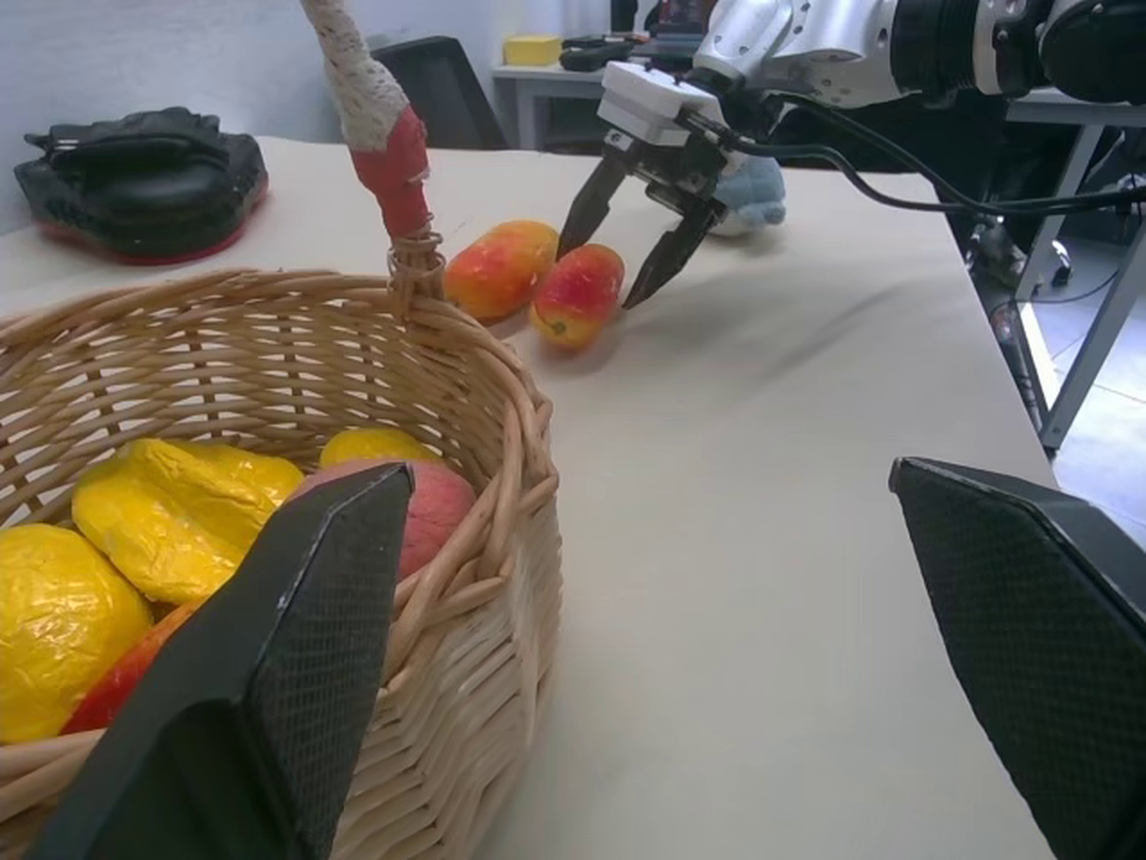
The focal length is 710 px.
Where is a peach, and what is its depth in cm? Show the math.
Location: (575, 303)
Edges: (550, 339), (610, 250)
Size in pixels = √((610 − 550)² + (339 − 250)²) = 107 px
True size ≈ 6.5 cm
Distance = focal length × true size ÷ size in pixels = 710 × 6.5 ÷ 107 = 43.1 cm
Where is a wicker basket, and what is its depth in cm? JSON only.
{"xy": [269, 362], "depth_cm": 27.2}
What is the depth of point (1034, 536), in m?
0.072
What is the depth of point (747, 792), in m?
0.207
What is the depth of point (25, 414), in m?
0.237
